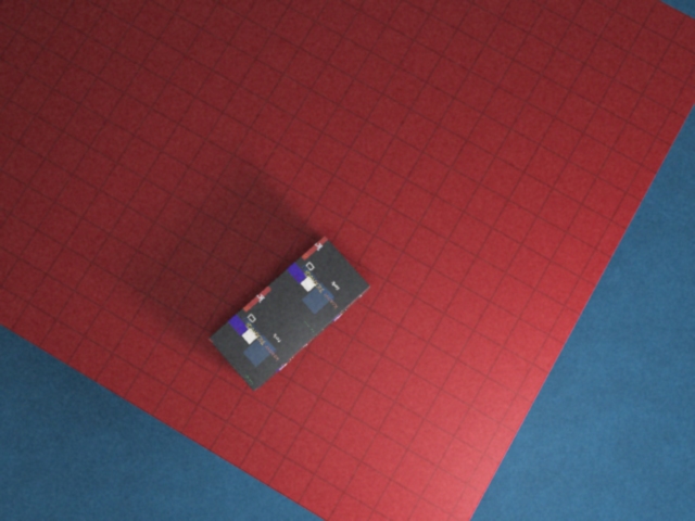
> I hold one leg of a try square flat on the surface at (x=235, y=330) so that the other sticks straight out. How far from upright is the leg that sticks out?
0 deg
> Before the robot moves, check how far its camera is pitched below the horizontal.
83 deg
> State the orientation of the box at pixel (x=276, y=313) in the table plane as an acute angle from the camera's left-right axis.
42 deg
